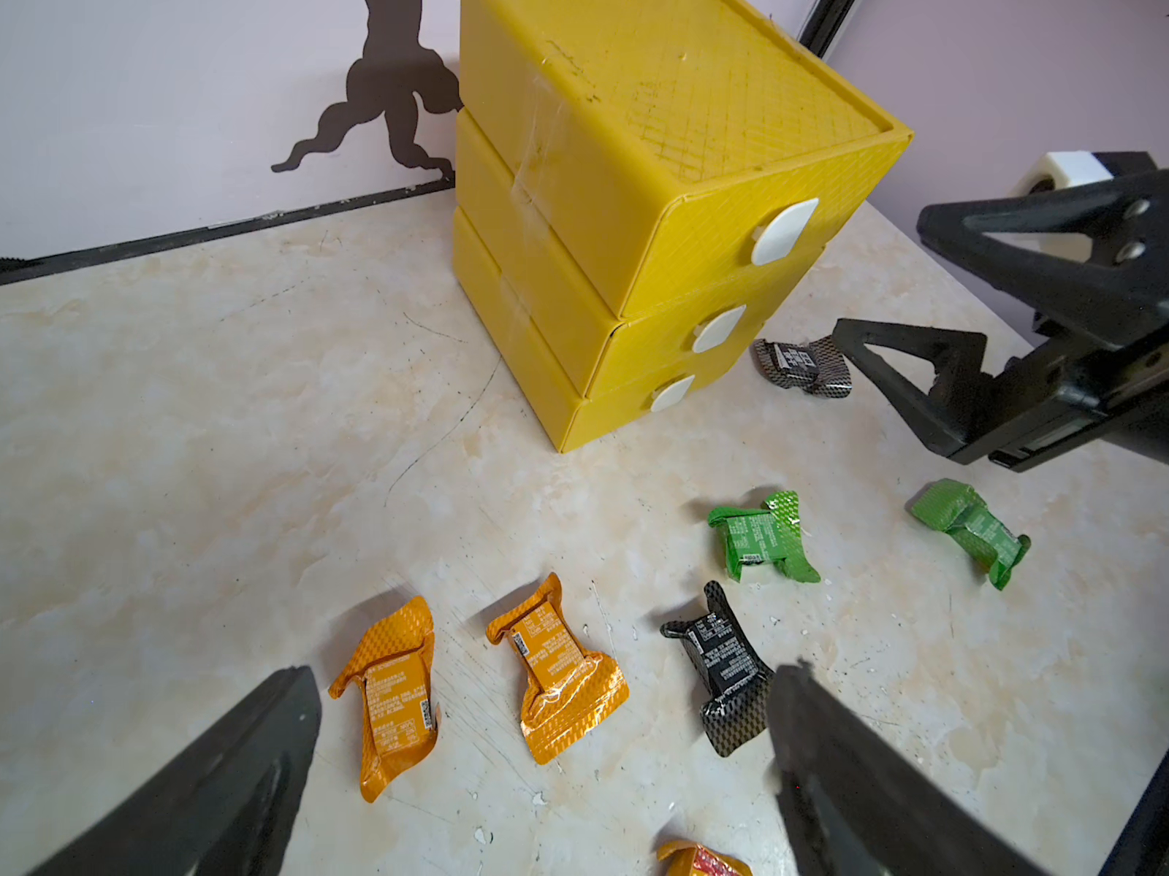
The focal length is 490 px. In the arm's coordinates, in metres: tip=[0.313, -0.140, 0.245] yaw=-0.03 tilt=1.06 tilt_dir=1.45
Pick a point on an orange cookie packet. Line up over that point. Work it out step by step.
Orange cookie packet: at (577, 688)
Spot straight below the gripper: (474, 742)
Gap right in the image ≈ 0.061 m
Gap up in the image ≈ 0.027 m
Image right, in the arm's axes = (cos(yaw), sin(yaw)) = (cos(-0.03), sin(-0.03)) = (1.000, -0.030)
Image up, in the arm's axes = (-sin(yaw), cos(yaw)) = (0.030, 1.000)
Move = gap right × image right + gap up × image up = 0.061 × (1.000, -0.030) + 0.027 × (0.030, 1.000) = (0.062, 0.025) m
Goal = tip + move = (0.313, -0.140) + (0.062, 0.025) = (0.375, -0.115) m
Distance to move = √(0.062² + 0.025²) = 0.067 m
Lined up before the move (within 0.02 m)? 0.067 ≥ 0.02, so no
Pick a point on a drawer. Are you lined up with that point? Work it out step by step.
Drawer: at (669, 129)
Spot straight below the gripper: (474, 742)
Gap right in the image ≈ 0.068 m
Gap up in the image ≈ 0.228 m
Image right, in the arm's axes = (cos(yaw), sin(yaw)) = (cos(-0.03), sin(-0.03)) = (1.000, -0.030)
Image up, in the arm's axes = (-sin(yaw), cos(yaw)) = (0.030, 1.000)
Move = gap right × image right + gap up × image up = 0.068 × (1.000, -0.030) + 0.228 × (0.030, 1.000) = (0.075, 0.226) m
Goal = tip + move = (0.313, -0.140) + (0.075, 0.226) = (0.388, 0.086) m
Distance to move = √(0.075² + 0.226²) = 0.238 m
Lined up (within 0.02 m)? 0.238 ≥ 0.02, so no
